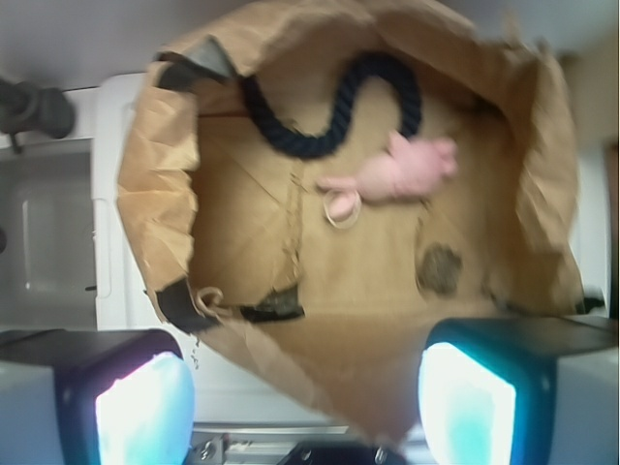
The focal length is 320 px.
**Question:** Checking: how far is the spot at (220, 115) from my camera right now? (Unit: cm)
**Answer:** about 26.5 centimetres

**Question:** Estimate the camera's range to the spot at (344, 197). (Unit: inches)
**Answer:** about 9.9 inches

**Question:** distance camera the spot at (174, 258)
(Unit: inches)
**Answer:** about 5.7 inches

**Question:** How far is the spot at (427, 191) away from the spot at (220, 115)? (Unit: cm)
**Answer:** about 17.7 centimetres

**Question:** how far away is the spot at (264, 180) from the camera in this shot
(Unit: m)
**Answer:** about 0.265 metres

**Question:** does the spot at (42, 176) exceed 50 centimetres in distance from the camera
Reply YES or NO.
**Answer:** NO

